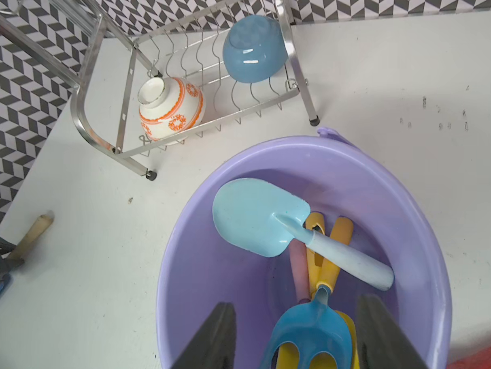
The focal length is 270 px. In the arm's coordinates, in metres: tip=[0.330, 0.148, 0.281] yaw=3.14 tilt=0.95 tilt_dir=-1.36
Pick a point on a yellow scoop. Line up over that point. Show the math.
Yellow scoop: pixel (289, 361)
Spot straight below the gripper: (343, 302)
Error right in the image ≈ -0.039 m
Error up in the image ≈ -0.041 m
Image right, in the arm's axes = (cos(yaw), sin(yaw)) = (cos(3.14), sin(3.14)) = (-1.000, 0.002)
Image up, in the arm's axes = (-sin(yaw), cos(yaw)) = (-0.002, -1.000)
Move = error right · image right + error up · image up = -0.039 · (-1.000, 0.002) + (-0.041) · (-0.002, -1.000) = (0.039, 0.041) m
Target = tip + move = (0.330, 0.148) + (0.039, 0.041) = (0.369, 0.189) m
Length of the move = √(0.039² + 0.041²) = 0.057 m
Lined up already (within 0.02 m)? 0.057 ≥ 0.02, so no
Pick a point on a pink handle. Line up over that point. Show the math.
Pink handle: pixel (299, 270)
Spot straight below the gripper: (343, 302)
Error right in the image ≈ -0.042 m
Error up in the image ≈ 0.030 m
Image right, in the arm's axes = (cos(yaw), sin(yaw)) = (cos(3.14), sin(3.14)) = (-1.000, 0.002)
Image up, in the arm's axes = (-sin(yaw), cos(yaw)) = (-0.002, -1.000)
Move = error right · image right + error up · image up = -0.042 · (-1.000, 0.002) + 0.030 · (-0.002, -1.000) = (0.042, -0.030) m
Target = tip + move = (0.330, 0.148) + (0.042, -0.030) = (0.372, 0.118) m
Length of the move = √(0.042² + (-0.030)²) = 0.052 m
Lined up already (within 0.02 m)? 0.052 ≥ 0.02, so no
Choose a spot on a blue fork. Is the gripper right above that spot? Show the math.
Blue fork: pixel (309, 326)
Spot straight below the gripper: (343, 302)
Error right in the image ≈ -0.023 m
Error up in the image ≈ -0.017 m
Image right, in the arm's axes = (cos(yaw), sin(yaw)) = (cos(3.14), sin(3.14)) = (-1.000, 0.002)
Image up, in the arm's axes = (-sin(yaw), cos(yaw)) = (-0.002, -1.000)
Move = error right · image right + error up · image up = -0.023 · (-1.000, 0.002) + (-0.017) · (-0.002, -1.000) = (0.023, 0.017) m
Target = tip + move = (0.330, 0.148) + (0.023, 0.017) = (0.353, 0.165) m
Length of the move = √(0.023² + 0.017²) = 0.029 m
Lined up (within 0.02 m)? 0.029 ≥ 0.02, so no
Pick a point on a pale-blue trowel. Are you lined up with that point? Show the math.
Pale-blue trowel: pixel (256, 215)
Spot straight below the gripper: (343, 302)
Error right in the image ≈ -0.064 m
Error up in the image ≈ 0.069 m
Image right, in the arm's axes = (cos(yaw), sin(yaw)) = (cos(3.14), sin(3.14)) = (-1.000, 0.002)
Image up, in the arm's axes = (-sin(yaw), cos(yaw)) = (-0.002, -1.000)
Move = error right · image right + error up · image up = -0.064 · (-1.000, 0.002) + 0.069 · (-0.002, -1.000) = (0.064, -0.069) m
Target = tip + move = (0.330, 0.148) + (0.064, -0.069) = (0.394, 0.079) m
Length of the move = √(0.064² + (-0.069)²) = 0.094 m
Lined up (within 0.02 m)? 0.094 ≥ 0.02, so no
